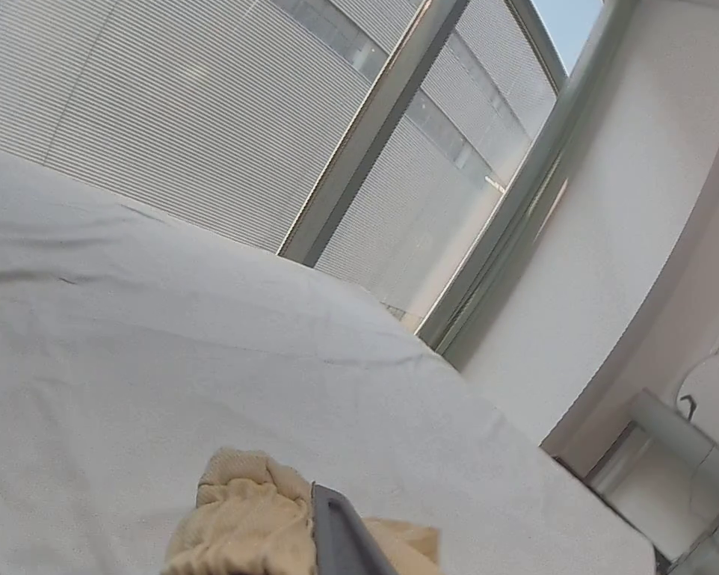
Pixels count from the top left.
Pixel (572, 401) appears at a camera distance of 182 cm.
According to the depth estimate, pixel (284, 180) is 144 cm from the camera.
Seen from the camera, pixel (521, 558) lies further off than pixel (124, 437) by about 19 cm.
